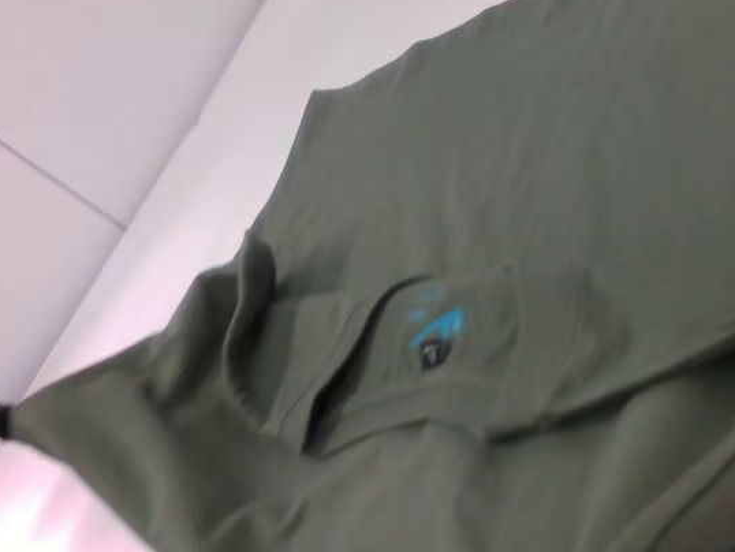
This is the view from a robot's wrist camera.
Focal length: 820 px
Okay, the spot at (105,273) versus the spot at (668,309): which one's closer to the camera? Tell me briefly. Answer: It's the spot at (668,309).
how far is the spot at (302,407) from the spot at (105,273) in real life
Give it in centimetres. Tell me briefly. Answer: It's about 57.8 centimeters.
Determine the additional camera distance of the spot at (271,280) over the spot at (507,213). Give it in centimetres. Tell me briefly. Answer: Approximately 15.5 centimeters.
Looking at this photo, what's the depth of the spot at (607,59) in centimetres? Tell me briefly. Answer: The spot at (607,59) sits about 43.0 centimeters away.
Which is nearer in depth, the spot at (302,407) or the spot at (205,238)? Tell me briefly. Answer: I'd say the spot at (302,407).
